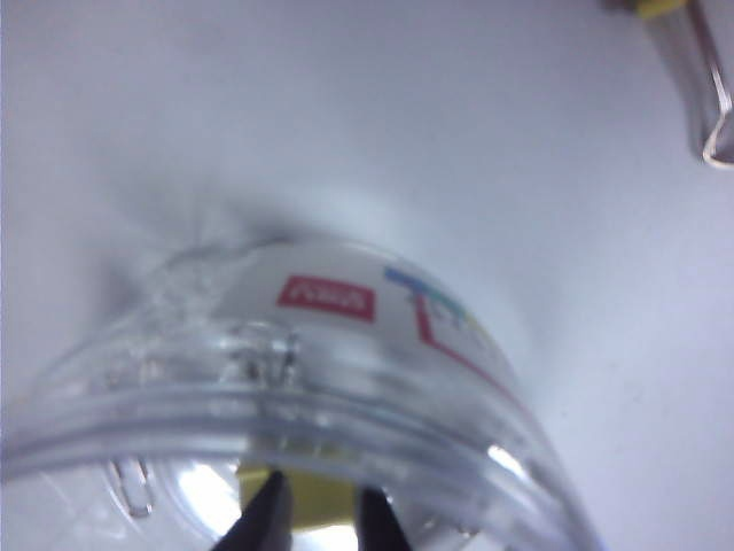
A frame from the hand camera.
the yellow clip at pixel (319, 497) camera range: 11.0 centimetres
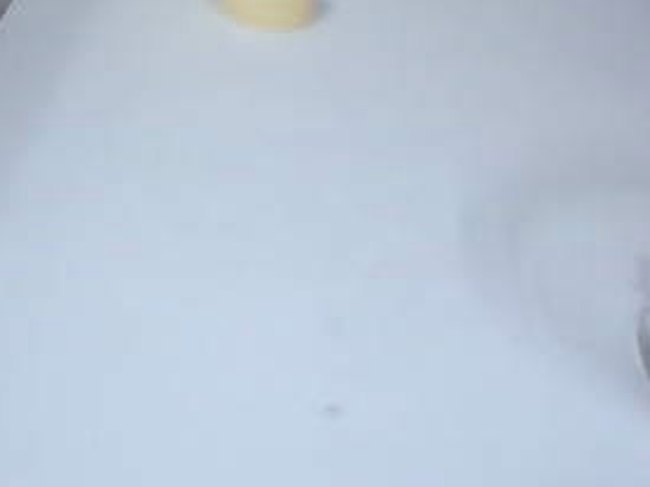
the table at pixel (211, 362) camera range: 23.9 centimetres
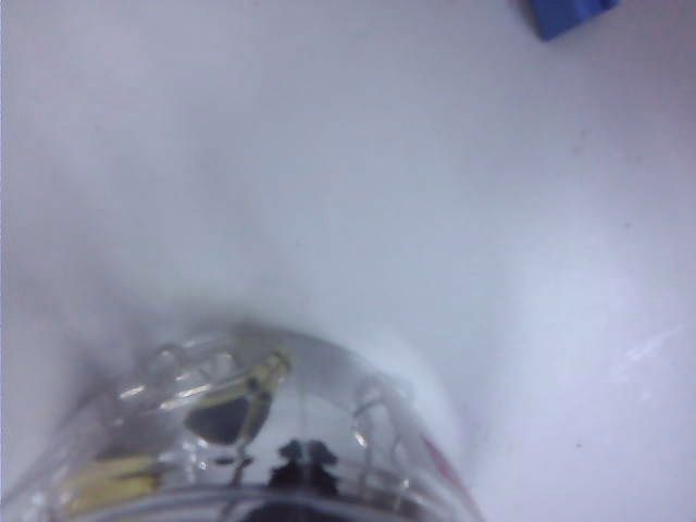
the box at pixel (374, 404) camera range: 11.6 centimetres
